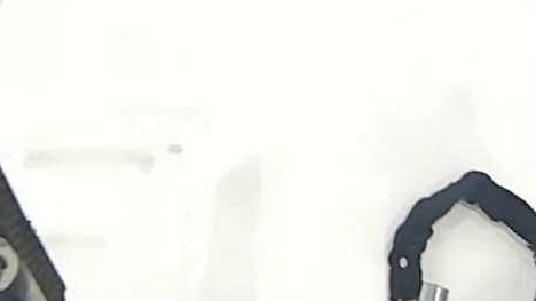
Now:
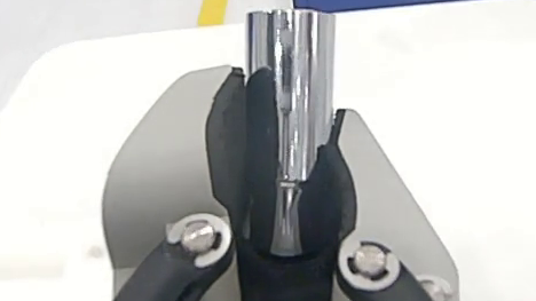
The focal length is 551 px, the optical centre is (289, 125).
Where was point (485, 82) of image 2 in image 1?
[475, 9]
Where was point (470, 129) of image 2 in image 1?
[462, 55]
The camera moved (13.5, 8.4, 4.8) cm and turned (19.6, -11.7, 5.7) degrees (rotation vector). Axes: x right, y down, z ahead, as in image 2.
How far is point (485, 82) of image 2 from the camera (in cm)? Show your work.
In image 1: (475, 9)
Lens distortion: small
Without the rotation = (475, 9) rotated by (-19.6, 11.7, -5.7) degrees = (603, 173)
Shift in x = 603 - 485 = 118 px
Pixels from centre = 603 - 289 = 314 px
Depth = (focal length * move right - pixels from centre * move ahead) / shift = (551 * 13.5 - 314 * 4.8) / 118 = (7438.5 - 1507.2) / 118 = 5931.3 / 118 = 50.3 cm
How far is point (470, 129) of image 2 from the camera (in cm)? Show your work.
In image 1: (462, 55)
Lens distortion: small
Without the rotation = (462, 55) rotated by (-19.6, 11.7, -5.7) degrees = (600, 223)
Shift in x = 600 - 470 = 130 px
Pixels from centre = 600 - 289 = 311 px
Depth = (focal length * move right - pixels from centre * move ahead) / shift = (551 * 13.5 - 311 * 4.8) / 130 = (7438.5 - 1492.8) / 130 = 5945.7 / 130 = 45.7 cm
